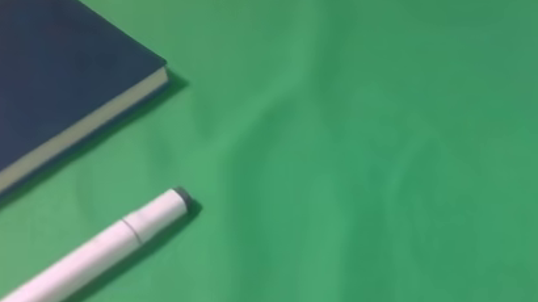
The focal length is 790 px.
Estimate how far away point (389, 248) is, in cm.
42.7
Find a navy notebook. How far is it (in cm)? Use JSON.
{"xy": [38, 71], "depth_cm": 50.5}
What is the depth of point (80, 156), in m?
0.484
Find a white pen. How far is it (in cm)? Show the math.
Pixel: (55, 284)
Edges: (52, 265), (72, 293)
Apparent size = sqrt((72 - 52)^2 + (293 - 265)^2) = 34 px
True size ≈ 1.7 cm
Distance = focal length * true size / apparent size = 790 * 1.7 / 34 = 39.5 cm
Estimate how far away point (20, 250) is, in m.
0.439
